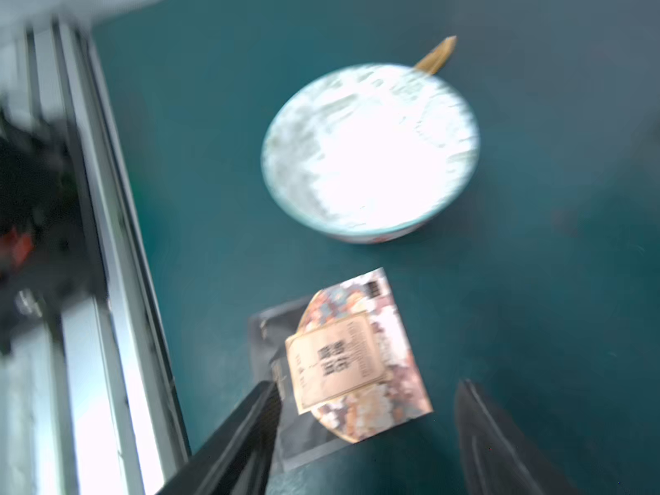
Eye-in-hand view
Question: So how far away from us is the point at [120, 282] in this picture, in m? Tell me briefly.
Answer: The camera sees the point at [120, 282] at a depth of 0.206 metres.

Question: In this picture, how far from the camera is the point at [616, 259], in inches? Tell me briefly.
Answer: From the viewpoint of this photo, the point at [616, 259] is 6.2 inches away.

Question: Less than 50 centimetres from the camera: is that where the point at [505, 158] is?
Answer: yes

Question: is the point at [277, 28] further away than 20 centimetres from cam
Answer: yes

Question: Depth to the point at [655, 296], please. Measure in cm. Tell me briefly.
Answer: Seen from the camera, the point at [655, 296] lies at a depth of 14.5 centimetres.

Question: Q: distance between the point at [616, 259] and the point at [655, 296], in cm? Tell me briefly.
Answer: The point at [655, 296] lies at a distance from the point at [616, 259] of about 2.7 centimetres.

